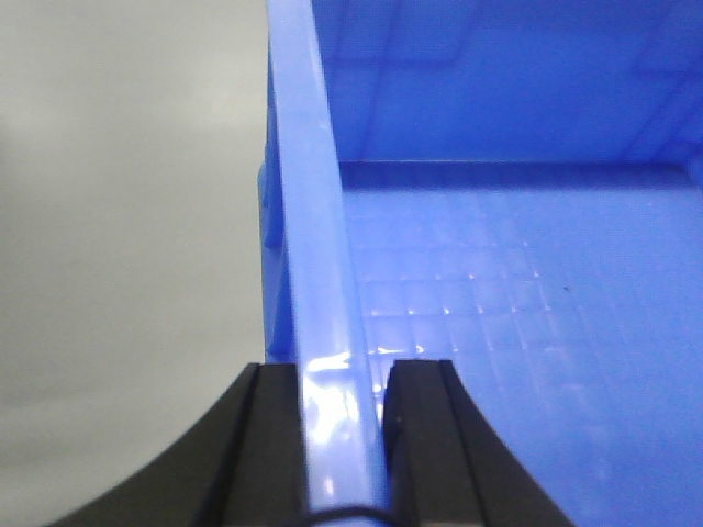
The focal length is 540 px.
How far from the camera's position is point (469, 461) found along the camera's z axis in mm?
81

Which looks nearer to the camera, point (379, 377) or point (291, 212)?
point (291, 212)

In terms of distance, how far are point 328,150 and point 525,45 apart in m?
0.22

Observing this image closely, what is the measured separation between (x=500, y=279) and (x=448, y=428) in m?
0.26

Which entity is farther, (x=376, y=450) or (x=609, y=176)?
(x=609, y=176)

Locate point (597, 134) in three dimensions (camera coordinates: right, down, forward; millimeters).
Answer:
(181, -73, 386)

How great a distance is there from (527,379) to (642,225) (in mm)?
151

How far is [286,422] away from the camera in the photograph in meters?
0.09

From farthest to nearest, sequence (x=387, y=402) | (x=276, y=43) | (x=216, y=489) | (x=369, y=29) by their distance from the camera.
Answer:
(x=369, y=29)
(x=276, y=43)
(x=387, y=402)
(x=216, y=489)

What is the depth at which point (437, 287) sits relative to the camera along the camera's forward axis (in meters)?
0.32

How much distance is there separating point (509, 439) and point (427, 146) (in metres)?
0.18

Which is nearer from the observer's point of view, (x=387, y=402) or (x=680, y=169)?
(x=387, y=402)

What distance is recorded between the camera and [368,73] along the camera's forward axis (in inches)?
12.06

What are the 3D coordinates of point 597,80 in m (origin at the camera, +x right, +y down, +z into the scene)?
(0.143, -0.088, 0.305)

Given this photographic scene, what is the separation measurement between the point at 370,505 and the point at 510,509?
0.03m

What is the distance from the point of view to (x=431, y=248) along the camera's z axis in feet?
1.08

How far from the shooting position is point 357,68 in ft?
1.00

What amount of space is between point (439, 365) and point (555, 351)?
229 mm

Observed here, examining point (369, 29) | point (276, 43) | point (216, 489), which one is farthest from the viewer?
point (369, 29)

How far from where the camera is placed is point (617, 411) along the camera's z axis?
0.29 m

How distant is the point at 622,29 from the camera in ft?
1.05

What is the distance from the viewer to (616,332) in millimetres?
320

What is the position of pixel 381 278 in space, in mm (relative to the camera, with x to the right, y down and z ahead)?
(24, 23, 313)
